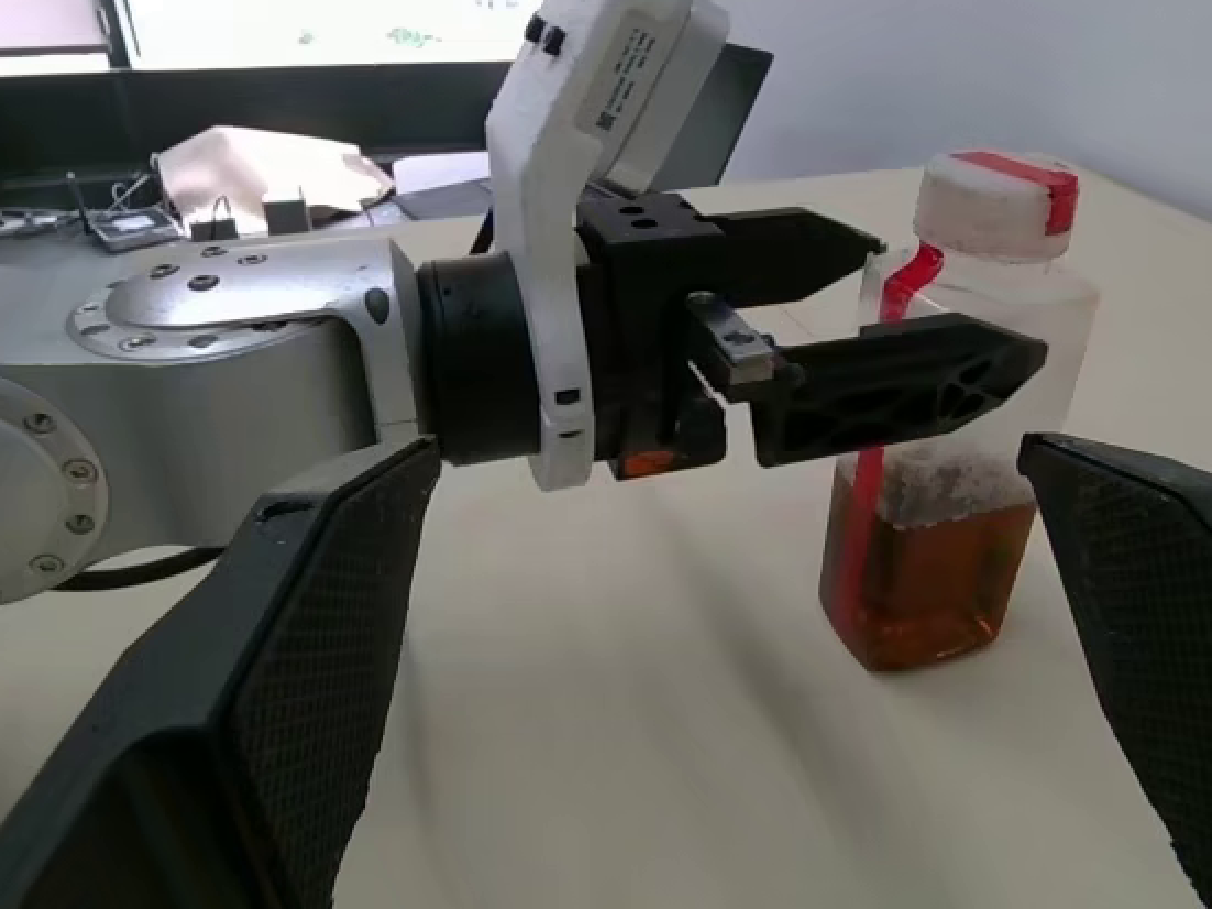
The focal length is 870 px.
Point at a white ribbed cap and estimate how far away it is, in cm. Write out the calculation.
Location: (1004, 205)
Edges: (919, 198), (1075, 211)
Size in the image = √((1075 − 919)² + (211 − 198)²) = 157 px
Physical size ≈ 3.9 cm
Distance from the camera = focal length × physical size / size in the image = 870 × 3.9 / 157 = 21.6 cm
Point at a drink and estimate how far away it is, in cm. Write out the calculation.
Location: (916, 595)
Edges: (823, 565), (1008, 595)
Size in the image = √((1008 − 823)² + (595 − 565)²) = 187 px
Physical size ≈ 5.9 cm
Distance from the camera = focal length × physical size / size in the image = 870 × 5.9 / 187 = 27.4 cm
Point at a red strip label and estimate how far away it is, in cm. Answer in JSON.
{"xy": [1063, 188], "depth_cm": 21.7}
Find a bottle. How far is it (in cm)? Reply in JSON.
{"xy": [931, 513], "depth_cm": 24.6}
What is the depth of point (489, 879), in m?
0.222
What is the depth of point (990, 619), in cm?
28.1
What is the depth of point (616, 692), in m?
0.277
